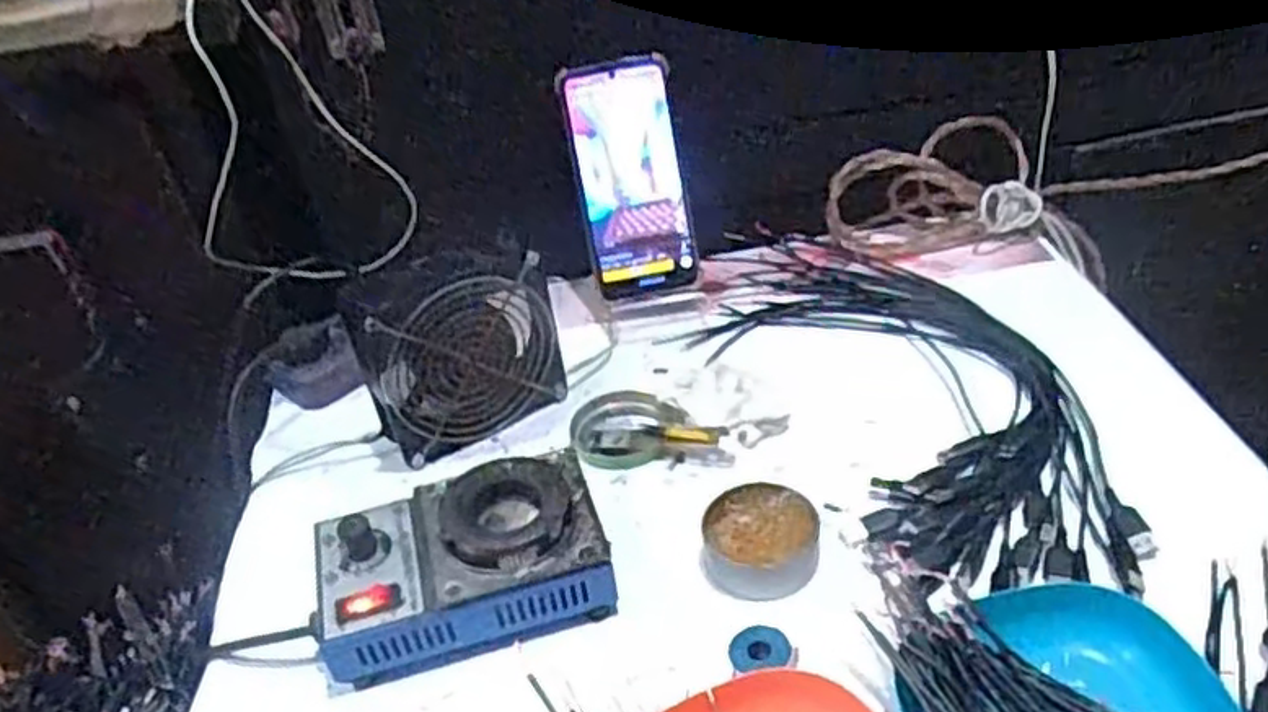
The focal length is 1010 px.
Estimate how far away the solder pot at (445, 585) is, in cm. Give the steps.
Edge pixels: (311, 625), (608, 539)
Real span parallel to the image plane ≈ 16.7 cm
Span in the image = √((608 - 311)² + (625 - 539)²) = 309 px
Depth = focal length × real span / span in the image = 1010 × 16.7 / 309 = 54.6 cm
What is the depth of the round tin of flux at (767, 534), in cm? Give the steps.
Edge pixels: (701, 541), (819, 541)
Real span parallel to the image plane ≈ 6.5 cm
Span in the image = 819 - 701 = 118 px
Depth = focal length × real span / span in the image = 1010 × 6.5 / 118 = 55.6 cm
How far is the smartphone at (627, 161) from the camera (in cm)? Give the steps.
Edge pixels: (609, 61), (653, 294)
Real span parallel to the image plane ≈ 17.0 cm
Span in the image = √((653 - 609)² + (294 - 61)²) = 237 px
Depth = focal length × real span / span in the image = 1010 × 17.0 / 237 = 72.4 cm
